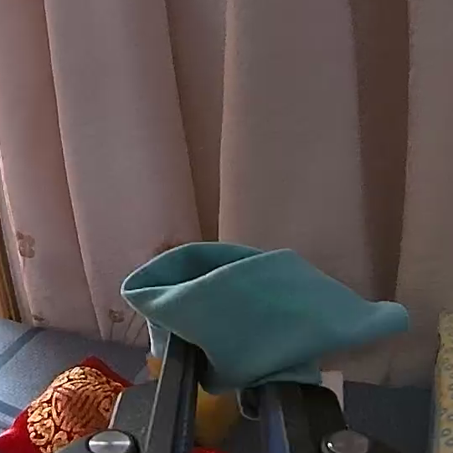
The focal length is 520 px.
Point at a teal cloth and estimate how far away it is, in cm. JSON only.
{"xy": [264, 316], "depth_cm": 10.2}
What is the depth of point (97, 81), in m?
0.265
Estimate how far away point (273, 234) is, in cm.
26.6
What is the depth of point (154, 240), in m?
0.303
